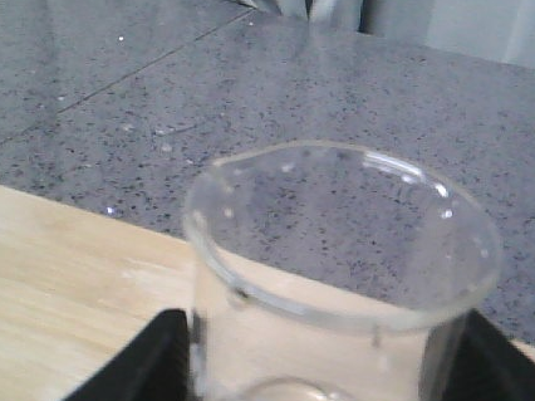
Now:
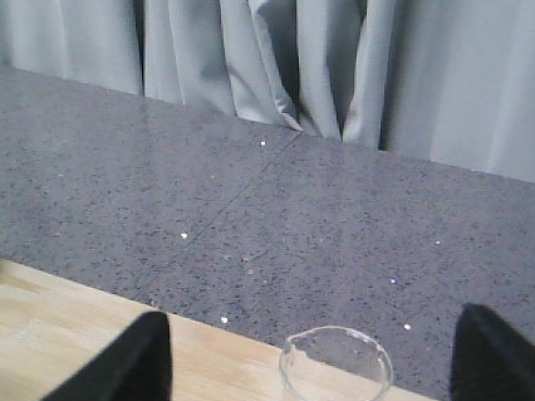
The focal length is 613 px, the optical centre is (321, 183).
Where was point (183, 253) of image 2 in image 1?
[55, 119]
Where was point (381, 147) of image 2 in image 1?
[362, 30]
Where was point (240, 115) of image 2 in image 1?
out of view
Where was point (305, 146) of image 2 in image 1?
[259, 21]
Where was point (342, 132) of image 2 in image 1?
[309, 9]
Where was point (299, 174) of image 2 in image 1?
[250, 46]
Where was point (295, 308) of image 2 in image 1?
hidden
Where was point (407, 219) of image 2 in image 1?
[407, 102]
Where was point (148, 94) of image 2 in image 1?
out of view
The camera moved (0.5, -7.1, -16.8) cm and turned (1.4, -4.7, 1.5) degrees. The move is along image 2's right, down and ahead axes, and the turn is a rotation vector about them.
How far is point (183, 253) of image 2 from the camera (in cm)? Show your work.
Match in image 1: (55, 119)
Lens distortion: small
With the camera's turn undone = (55, 119) rotated by (-1.4, 4.7, -1.5) degrees = (112, 142)
Parallax in y = 142 - 253 = -111 px
Pixels from centre = 142 - 183 = -41 px
Depth = (focal length * move down - pixels from centre * move ahead) / parallax = (613 * (-7.1) - (-41) * (-16.8)) / (-111) = (-4352.3 - 688.8) / (-111) = -5041.1 / (-111) = 45.4 cm
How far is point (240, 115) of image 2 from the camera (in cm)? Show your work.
Match in image 1: out of view, so can't triangulate
Depth ~ 69.0 cm
